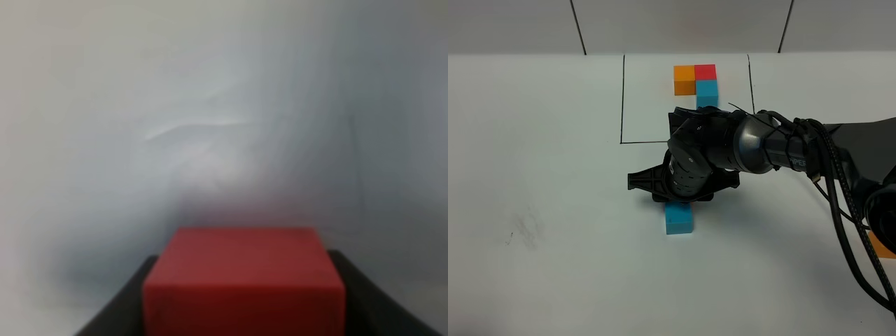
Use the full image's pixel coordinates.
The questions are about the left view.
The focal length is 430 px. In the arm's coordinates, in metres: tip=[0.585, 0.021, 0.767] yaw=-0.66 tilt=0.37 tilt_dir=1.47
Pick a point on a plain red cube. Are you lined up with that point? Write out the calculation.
Plain red cube: pixel (246, 277)
Going straight down, the gripper lands at: (234, 275)
Error right in the image ≈ 0.005 m
Error up in the image ≈ 0.005 m
Image right, in the arm's axes = (cos(yaw), sin(yaw)) = (cos(-0.66), sin(-0.66)) = (0.790, -0.613)
Image up, in the arm's axes = (-sin(yaw), cos(yaw)) = (0.613, 0.790)
Move = error right × image right + error up × image up = 0.005 × (0.790, -0.613) + 0.005 × (0.613, 0.790) = (0.007, 0.001) m
Target = tip + move = (0.585, 0.021) + (0.007, 0.001) = (0.592, 0.022) m
Distance to move = √(0.007² + 0.001²) = 0.007 m
Lined up (within 0.02 m)? 0.007 < 0.02, so yes
